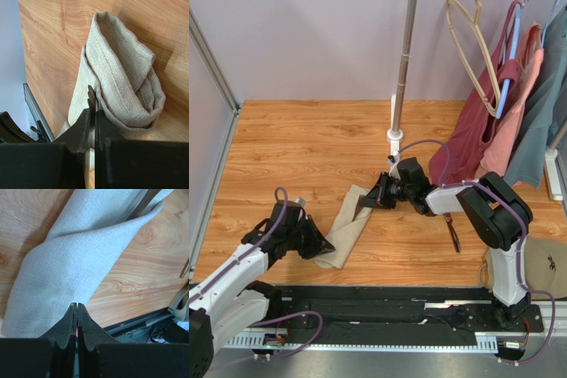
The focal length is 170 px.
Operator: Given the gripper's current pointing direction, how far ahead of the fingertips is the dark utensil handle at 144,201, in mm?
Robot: 92 mm
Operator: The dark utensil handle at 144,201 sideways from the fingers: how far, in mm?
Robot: right 66 mm
